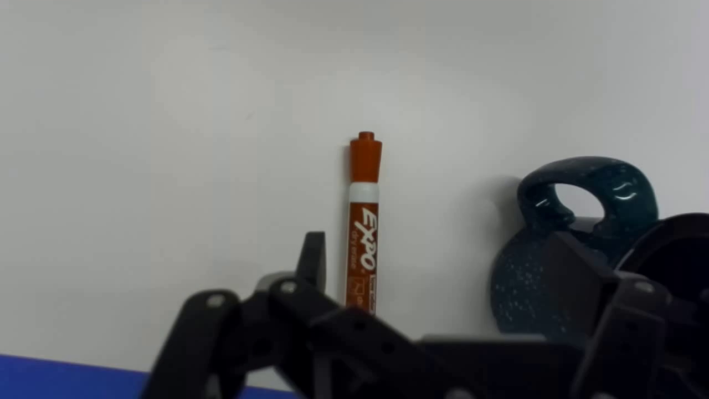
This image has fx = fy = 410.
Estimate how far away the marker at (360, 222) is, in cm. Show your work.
Real size ~ 1.7 cm
Edges: (348, 222), (378, 223)
Size in the image = sqrt((378 - 348)**2 + (223 - 222)**2) = 30 px
Distance = focal length * real size / size in the image = 410 * 1.7 / 30 = 23.2 cm
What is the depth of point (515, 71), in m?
0.262
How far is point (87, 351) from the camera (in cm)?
20.9
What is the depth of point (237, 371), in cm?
10.8
